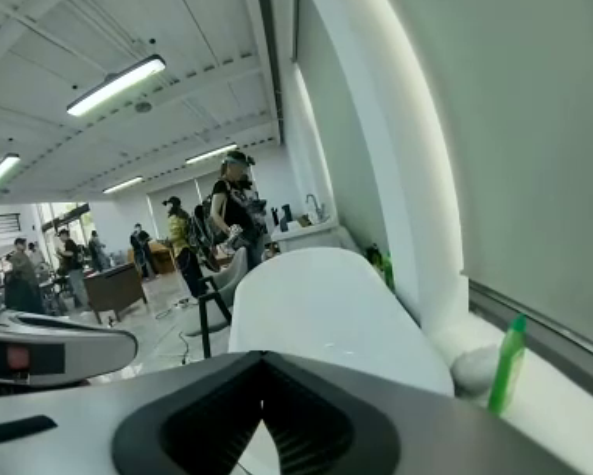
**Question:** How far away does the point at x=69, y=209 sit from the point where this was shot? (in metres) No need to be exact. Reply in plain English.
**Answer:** 3.3m from the camera.

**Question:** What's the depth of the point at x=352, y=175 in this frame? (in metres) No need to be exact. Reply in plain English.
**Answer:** Maybe 1.7m.

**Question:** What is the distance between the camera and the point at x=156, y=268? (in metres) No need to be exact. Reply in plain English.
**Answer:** Around 3.9m.

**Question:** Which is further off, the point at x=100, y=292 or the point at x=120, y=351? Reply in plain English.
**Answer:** The point at x=100, y=292 sits farther back.

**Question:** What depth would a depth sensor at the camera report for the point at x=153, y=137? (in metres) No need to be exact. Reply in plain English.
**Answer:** About 3.5m from the camera.

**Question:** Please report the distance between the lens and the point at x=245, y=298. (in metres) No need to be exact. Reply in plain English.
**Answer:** Maybe 1.1m.

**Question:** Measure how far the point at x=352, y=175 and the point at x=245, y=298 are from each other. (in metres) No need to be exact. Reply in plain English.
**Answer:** Close to 1.1m.

